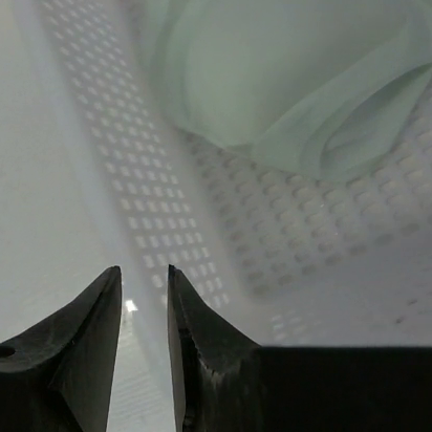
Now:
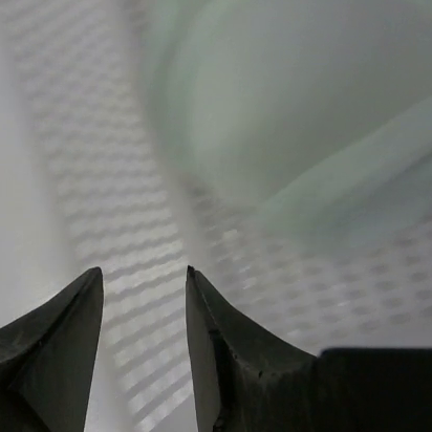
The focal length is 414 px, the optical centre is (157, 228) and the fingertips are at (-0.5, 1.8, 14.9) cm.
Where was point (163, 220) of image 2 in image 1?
[165, 170]
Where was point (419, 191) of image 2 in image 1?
[386, 125]
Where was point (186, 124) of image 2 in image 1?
[183, 85]
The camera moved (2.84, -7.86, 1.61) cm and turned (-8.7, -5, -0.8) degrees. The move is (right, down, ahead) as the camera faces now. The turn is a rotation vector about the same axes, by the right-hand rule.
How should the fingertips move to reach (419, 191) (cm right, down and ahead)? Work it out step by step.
Match in image 1: (386, 125)
Lens distortion: small
Corrected for the turn = (386, 125) rotated by (8.7, 5, 0.8) degrees = (452, 51)
Parallax in y = 51 - 191 = -140 px
Pixels from centre = 51 - 228 = -177 px
Depth = (focal length * move down - pixels from centre * move ahead) / parallax = (414 * (-7.86) - (-177) * 1.61) / (-140) = (-3254.04 - (-284.97)) / (-140) = -2969.07 / (-140) = 21.2 cm
Right of the camera: about 13.7 cm
Down from the camera: about -1.9 cm
Offset = (right, down, depth) - fingertips = (13.7, -1.9, 21.2) - (-0.5, 1.8, 14.9) = (14.2, -3.7, 6.3) cm
Would the fingertips close on that exact spot? no
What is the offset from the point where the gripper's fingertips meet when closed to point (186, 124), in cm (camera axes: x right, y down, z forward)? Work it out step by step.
Match in image 1: (183, 85)
Lens distortion: small
Corrected for the turn = (183, 85) rotated by (8.7, 5, 0.8) degrees = (225, 9)
Parallax in y = 9 - 124 = -115 px
Pixels from centre = 9 - 228 = -219 px
Depth = (focal length * move down - pixels from centre * move ahead) / parallax = (414 * (-7.86) - (-219) * 1.61) / (-115) = (-3254.04 - (-352.59)) / (-115) = -2901.45 / (-115) = 25.2 cm
Right of the camera = (x - centre x) * depth / focal length = (186 - 157) * 25.2 / 414 = 1.8 cm
Down from the camera = (y - centre y) * depth / focal length = (124 - 228) * 25.2 / 414 = -6.3 cm
Offset = (right, down, depth) - fingertips = (1.8, -6.3, 25.2) - (-0.5, 1.8, 14.9) = (2.3, -8.1, 10.3) cm
Would the fingertips close on that exact spot? no
